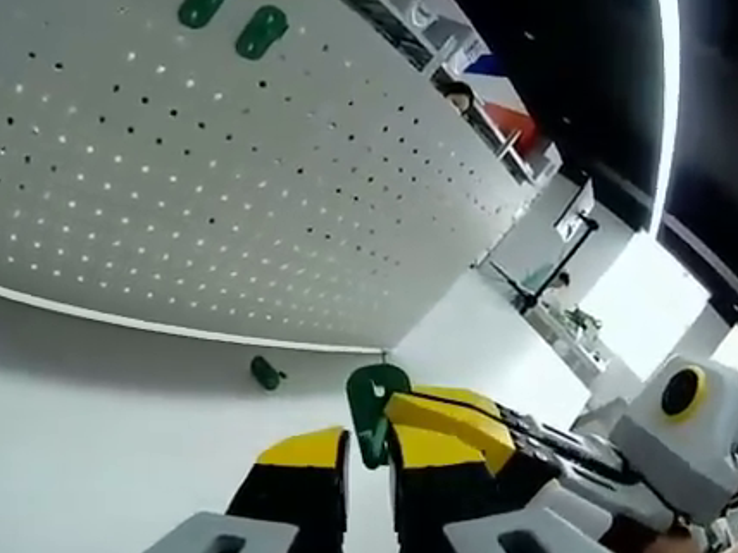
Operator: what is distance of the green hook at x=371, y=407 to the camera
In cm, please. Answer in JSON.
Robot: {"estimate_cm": 13.1}
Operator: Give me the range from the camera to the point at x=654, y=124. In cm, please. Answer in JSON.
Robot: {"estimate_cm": 255.4}
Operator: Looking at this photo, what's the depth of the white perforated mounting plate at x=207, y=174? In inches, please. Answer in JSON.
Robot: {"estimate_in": 10.8}
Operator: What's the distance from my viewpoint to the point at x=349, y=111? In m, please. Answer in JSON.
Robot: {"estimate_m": 0.300}
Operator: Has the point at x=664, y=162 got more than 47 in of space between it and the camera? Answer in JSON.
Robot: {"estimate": true}
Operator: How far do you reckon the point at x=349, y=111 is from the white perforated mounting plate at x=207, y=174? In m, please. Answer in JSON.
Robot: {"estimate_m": 0.135}
